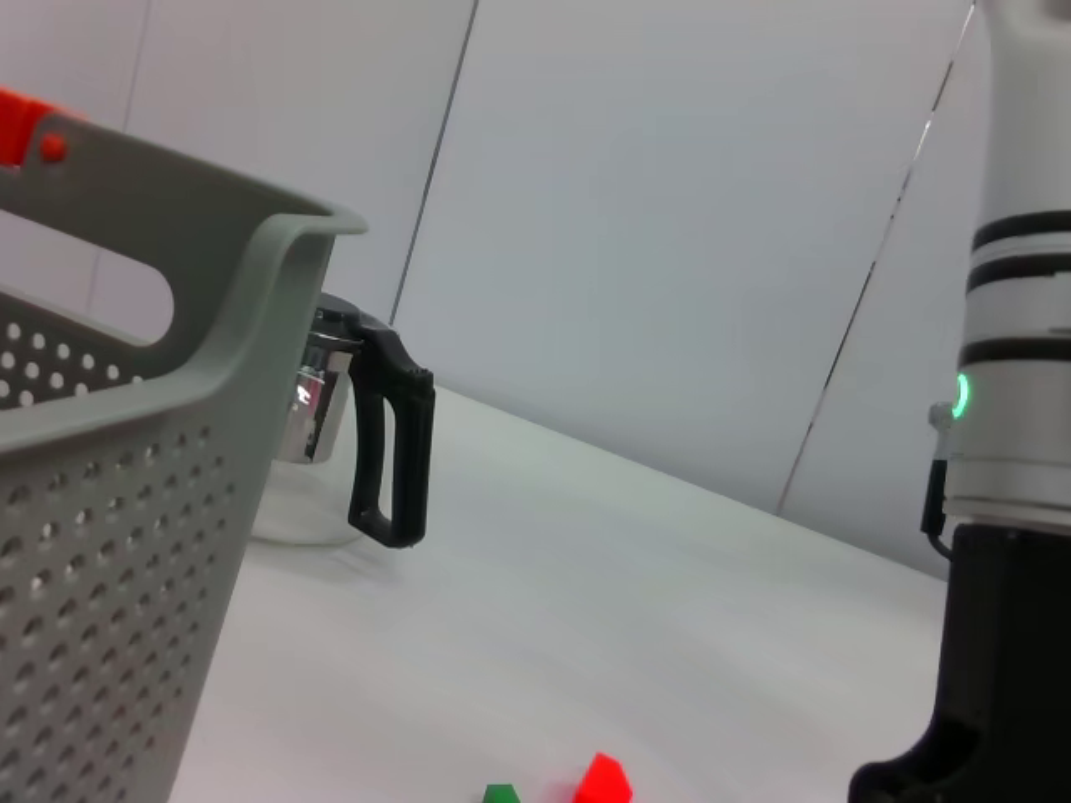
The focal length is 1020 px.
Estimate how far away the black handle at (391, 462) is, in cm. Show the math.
True span ~ 10.9 cm
Opposite edges: (390, 328), (392, 547)
Span in pixels = sqrt((392 - 390)**2 + (547 - 328)**2) = 219 px
Depth = focal length * true span / span in pixels = 1020 * 10.9 / 219 = 50.8 cm
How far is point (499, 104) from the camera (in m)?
0.870
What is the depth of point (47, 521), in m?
0.198
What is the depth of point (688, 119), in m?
0.836
